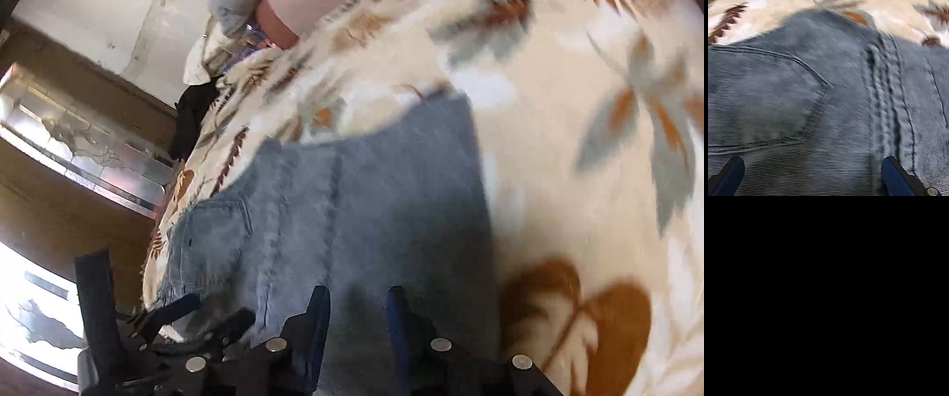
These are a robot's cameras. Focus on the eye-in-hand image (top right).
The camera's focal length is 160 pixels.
In terms of distance from the camera, does the spot at <748, 75> exceed the spot at <792, 20>?
No
How far is the spot at <795, 163> located from the spot at <748, 75>?
3.8 inches
Tell me the distance from the viewpoint to the spot at <741, 93>.
5.4 inches
What's nearer the camera in this picture, the spot at <822, 96> or the spot at <795, 163>?
The spot at <795, 163>
the camera and the spot at <851, 75> more than 4 inches apart?
Yes
Using depth, how far is the spot at <822, 96> from the spot at <785, 43>?
3.2 inches
Give me the depth of the spot at <785, 43>.
7.0 inches
